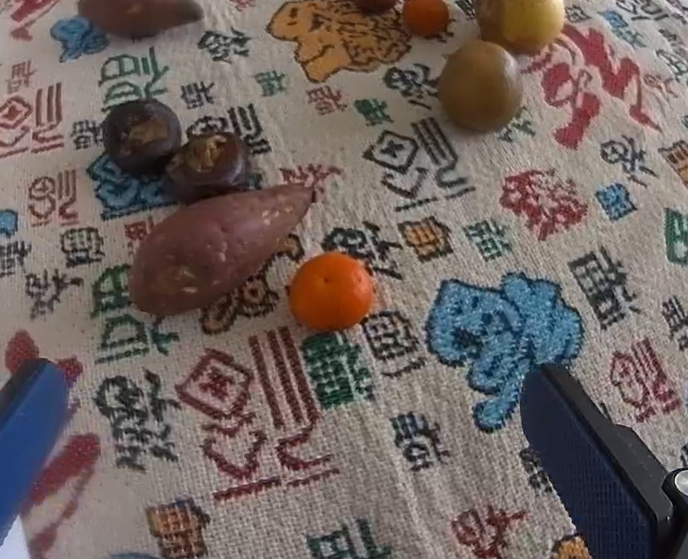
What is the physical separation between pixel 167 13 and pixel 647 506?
352mm

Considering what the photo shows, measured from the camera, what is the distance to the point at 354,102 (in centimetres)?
30.0

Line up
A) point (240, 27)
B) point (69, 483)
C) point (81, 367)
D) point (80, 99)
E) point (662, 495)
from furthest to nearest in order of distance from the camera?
point (240, 27)
point (80, 99)
point (81, 367)
point (69, 483)
point (662, 495)

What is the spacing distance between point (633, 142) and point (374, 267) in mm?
188

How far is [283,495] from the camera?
0.199 metres

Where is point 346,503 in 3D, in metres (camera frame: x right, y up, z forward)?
(0.002, -0.086, 0.199)

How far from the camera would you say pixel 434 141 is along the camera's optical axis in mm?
289

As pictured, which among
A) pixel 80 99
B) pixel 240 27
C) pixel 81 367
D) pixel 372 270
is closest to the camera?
pixel 81 367

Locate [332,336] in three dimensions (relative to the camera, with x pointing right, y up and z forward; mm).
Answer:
(-5, -24, 232)

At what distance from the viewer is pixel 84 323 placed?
8.92 inches

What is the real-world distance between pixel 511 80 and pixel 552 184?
0.059 m

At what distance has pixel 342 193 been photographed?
0.268 m

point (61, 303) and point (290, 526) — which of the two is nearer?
point (290, 526)

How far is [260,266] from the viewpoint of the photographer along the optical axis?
9.16 inches

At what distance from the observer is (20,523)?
181 millimetres

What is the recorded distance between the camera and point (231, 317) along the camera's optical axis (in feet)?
0.766

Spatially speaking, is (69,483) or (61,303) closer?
(69,483)

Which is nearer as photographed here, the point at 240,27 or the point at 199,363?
the point at 199,363

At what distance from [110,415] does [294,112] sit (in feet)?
0.611

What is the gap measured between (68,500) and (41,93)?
250 mm

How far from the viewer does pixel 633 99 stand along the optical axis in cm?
32.0

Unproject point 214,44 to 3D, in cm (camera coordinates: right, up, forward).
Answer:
(-8.2, 14.9, 32.1)

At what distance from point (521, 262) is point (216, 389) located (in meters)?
0.150
